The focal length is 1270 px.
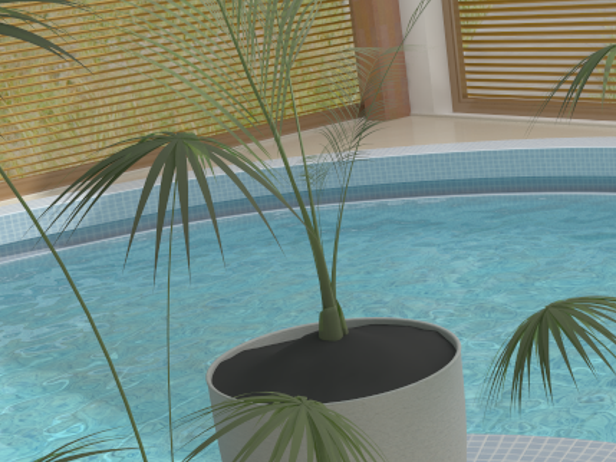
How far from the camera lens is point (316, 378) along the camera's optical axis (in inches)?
123

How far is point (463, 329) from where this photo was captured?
246 inches

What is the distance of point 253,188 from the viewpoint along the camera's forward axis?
951 cm

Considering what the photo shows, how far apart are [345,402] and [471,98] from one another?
8.67 m

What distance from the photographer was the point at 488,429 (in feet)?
16.4

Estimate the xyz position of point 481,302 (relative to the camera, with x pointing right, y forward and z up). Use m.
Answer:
(0.91, 6.65, -0.37)

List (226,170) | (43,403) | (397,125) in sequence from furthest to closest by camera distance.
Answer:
(397,125) → (43,403) → (226,170)

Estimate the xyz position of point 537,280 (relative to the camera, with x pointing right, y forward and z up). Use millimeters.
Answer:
(1254, 6902, -270)

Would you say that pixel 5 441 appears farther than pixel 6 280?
No

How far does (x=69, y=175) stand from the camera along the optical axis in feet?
33.8

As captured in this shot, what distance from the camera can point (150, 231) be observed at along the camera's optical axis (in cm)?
941

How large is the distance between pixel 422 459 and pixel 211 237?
6001 mm

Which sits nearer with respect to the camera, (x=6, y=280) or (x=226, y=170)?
(x=226, y=170)

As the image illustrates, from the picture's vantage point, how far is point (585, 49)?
10.4m

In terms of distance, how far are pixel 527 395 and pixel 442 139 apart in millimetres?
5099

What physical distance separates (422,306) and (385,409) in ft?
12.3

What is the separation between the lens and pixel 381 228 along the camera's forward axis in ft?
28.1

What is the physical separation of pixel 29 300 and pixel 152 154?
10.00ft

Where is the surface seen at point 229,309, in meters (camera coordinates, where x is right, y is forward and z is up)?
(-0.44, 7.14, -0.44)

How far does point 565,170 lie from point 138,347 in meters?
3.60

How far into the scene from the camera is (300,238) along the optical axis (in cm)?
858

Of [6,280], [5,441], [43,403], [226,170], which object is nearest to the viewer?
[226,170]
